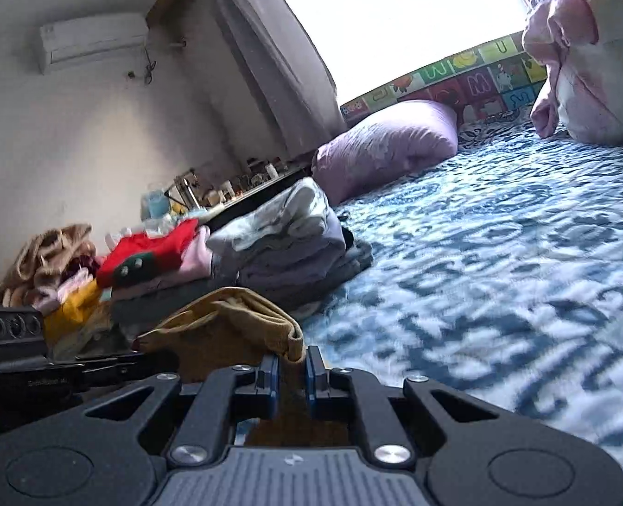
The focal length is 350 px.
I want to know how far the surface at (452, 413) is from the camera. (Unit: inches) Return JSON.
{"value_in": 2.8}
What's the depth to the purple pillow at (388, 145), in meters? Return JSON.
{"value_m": 1.217}
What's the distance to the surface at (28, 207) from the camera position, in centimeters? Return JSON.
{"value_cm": 135.5}
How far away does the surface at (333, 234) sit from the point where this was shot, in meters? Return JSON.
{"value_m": 0.532}
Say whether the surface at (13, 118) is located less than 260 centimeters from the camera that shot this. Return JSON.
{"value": true}
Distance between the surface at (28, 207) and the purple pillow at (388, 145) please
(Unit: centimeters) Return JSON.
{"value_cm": 176.7}
